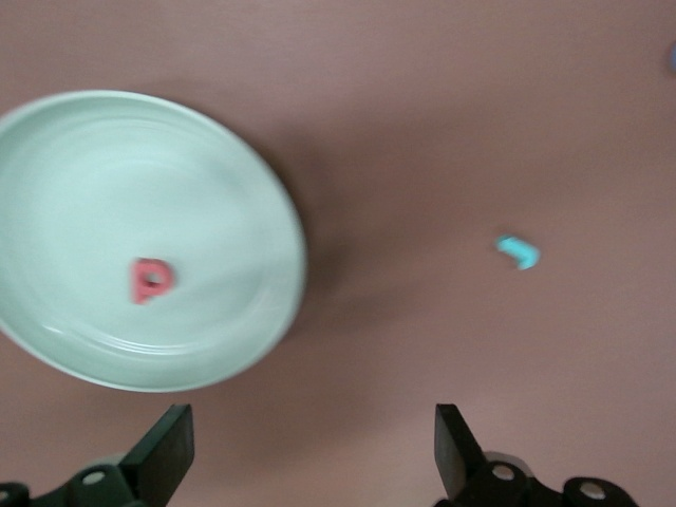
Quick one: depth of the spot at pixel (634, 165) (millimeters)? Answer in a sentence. The estimated depth of the spot at pixel (634, 165) from the camera is 287 millimeters.
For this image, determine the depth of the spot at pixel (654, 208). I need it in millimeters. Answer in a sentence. The camera's distance to the spot at pixel (654, 208) comes out to 302 millimeters.
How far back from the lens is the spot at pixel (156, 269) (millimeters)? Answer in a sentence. By my estimate, the spot at pixel (156, 269) is 269 millimeters from the camera.
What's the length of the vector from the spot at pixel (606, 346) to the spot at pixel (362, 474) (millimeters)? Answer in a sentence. The spot at pixel (606, 346) and the spot at pixel (362, 474) sit about 246 millimeters from each other.
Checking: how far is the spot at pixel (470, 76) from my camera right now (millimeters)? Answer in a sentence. Measured from the camera, the spot at pixel (470, 76) is 251 millimeters away.
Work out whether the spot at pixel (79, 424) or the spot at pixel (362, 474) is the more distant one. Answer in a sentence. Of the spot at pixel (79, 424) and the spot at pixel (362, 474), the more distant from the viewpoint is the spot at pixel (362, 474).
